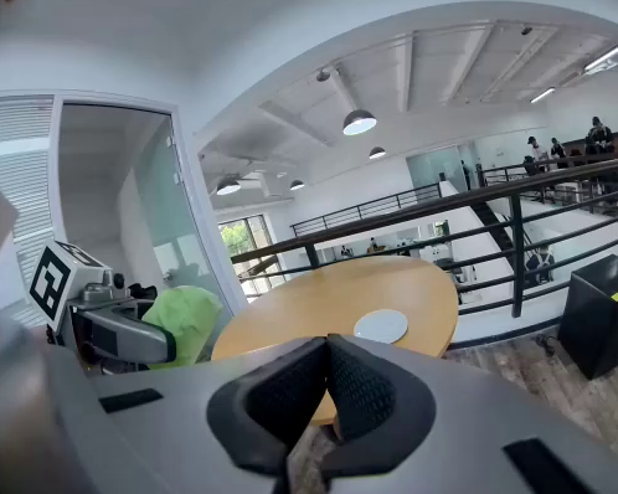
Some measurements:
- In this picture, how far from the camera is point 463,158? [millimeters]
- In this image, the depth of point 463,158 is roughly 4524 millimeters.
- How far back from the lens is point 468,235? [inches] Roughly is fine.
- The camera sees point 468,235 at a depth of 34 inches.
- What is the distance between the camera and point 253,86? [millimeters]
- Along the camera's viewing axis, point 253,86 is 1080 millimeters out.
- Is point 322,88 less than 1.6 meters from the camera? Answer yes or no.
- no
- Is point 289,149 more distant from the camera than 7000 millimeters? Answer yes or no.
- no
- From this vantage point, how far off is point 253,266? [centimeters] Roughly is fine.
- From the lens, point 253,266 is about 569 centimeters away.
